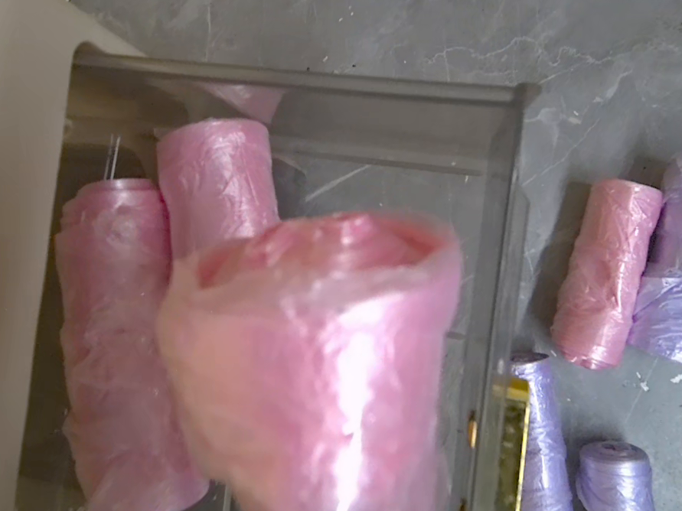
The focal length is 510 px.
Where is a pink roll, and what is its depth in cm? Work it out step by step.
Location: (590, 325)
Edges: (580, 365), (627, 181)
Size in the image = √((627 - 580)² + (365 - 181)²) = 190 px
Real size ≈ 10.1 cm
Depth = focal length × real size / size in the image = 510 × 10.1 / 190 = 27.1 cm
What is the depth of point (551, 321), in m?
0.32
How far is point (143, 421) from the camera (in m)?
0.16
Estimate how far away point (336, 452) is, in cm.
6.4
